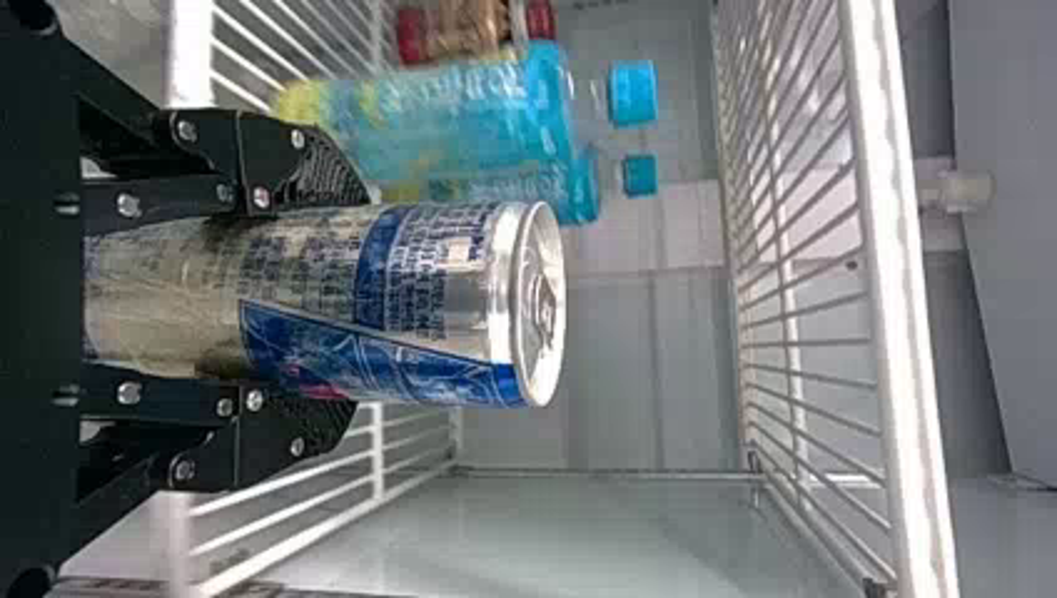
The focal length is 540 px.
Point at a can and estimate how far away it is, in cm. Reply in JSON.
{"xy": [380, 302], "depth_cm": 12.3}
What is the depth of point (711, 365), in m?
0.513
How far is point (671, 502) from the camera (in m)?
0.402
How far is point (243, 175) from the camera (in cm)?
13.1
